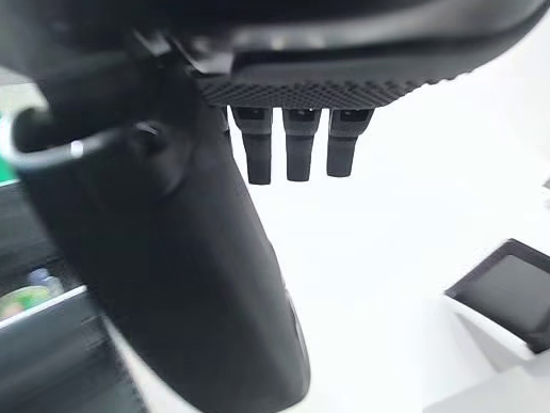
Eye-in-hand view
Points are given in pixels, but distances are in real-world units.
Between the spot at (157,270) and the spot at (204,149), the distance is 33mm.
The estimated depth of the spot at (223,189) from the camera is 80mm.
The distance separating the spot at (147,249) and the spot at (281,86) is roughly 49mm.
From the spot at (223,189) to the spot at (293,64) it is 33mm.
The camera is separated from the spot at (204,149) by 74mm.
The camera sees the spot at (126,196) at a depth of 72mm.
